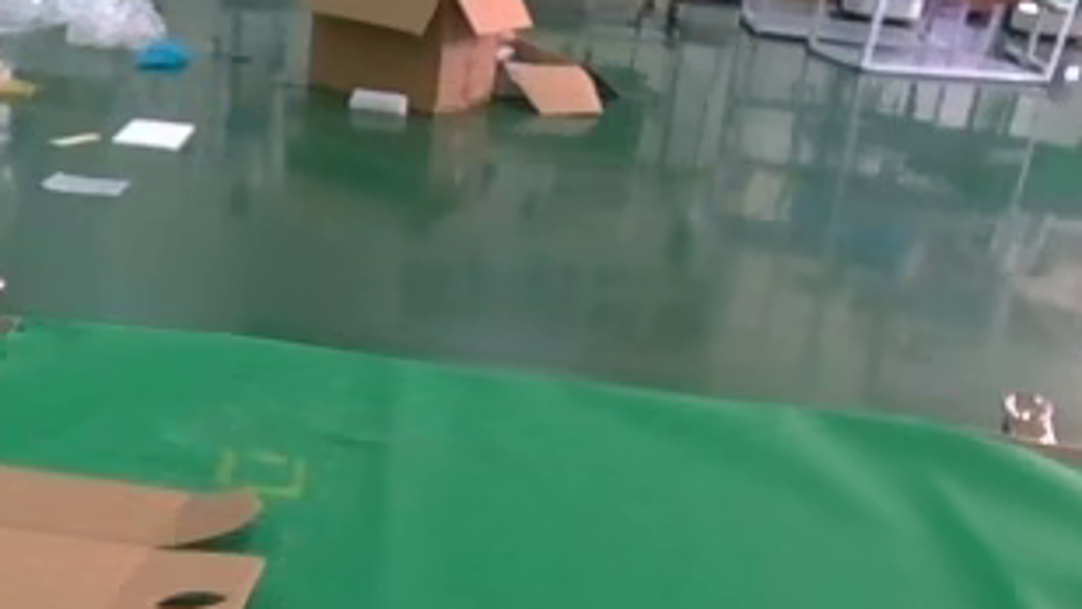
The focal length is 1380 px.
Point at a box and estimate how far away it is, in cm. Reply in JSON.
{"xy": [400, 36], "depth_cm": 404.7}
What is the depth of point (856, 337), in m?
2.86
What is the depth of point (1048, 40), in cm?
545.9
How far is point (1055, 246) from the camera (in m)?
3.54
